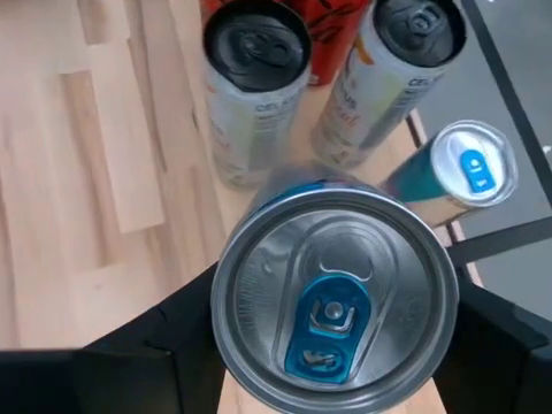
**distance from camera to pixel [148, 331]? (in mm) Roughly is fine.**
roughly 65 millimetres

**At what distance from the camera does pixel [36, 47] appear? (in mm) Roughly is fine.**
roughly 387 millimetres

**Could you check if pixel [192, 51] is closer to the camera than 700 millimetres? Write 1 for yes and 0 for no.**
1

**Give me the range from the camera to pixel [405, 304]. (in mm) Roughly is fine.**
roughly 76 millimetres

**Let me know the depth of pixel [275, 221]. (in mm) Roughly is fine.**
roughly 74 millimetres

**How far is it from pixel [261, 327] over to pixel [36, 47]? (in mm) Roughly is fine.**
roughly 435 millimetres

